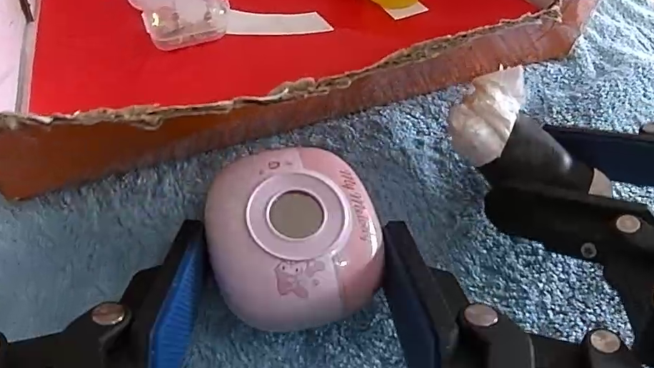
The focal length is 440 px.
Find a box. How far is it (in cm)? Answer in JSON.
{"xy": [222, 118], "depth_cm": 11.4}
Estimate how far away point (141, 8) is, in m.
0.193
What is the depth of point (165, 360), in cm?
7.4
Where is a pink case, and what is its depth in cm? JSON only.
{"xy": [297, 247], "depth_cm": 10.1}
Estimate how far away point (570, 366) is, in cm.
6.2
